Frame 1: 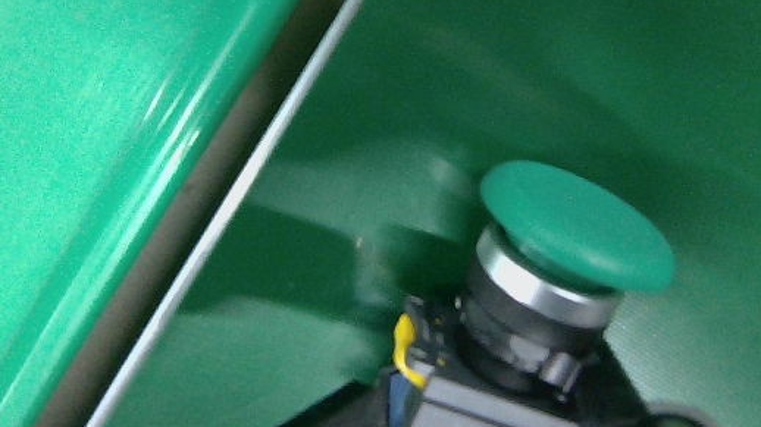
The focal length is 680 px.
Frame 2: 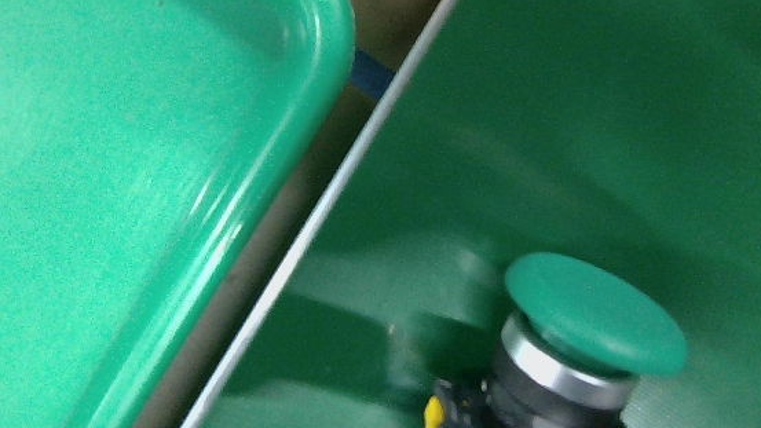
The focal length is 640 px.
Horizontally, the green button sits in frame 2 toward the right.
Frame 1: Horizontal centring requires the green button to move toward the left.
